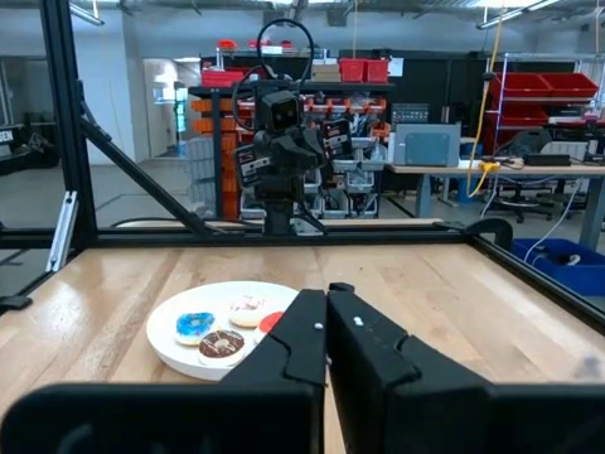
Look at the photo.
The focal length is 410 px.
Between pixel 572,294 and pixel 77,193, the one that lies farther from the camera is pixel 77,193.
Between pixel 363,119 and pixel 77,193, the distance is 1689 millimeters.
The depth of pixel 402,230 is 790 millimeters.
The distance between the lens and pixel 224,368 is 377 millimeters.
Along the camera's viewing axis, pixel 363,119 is 2124 millimeters out.
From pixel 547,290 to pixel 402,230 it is 281 millimeters.
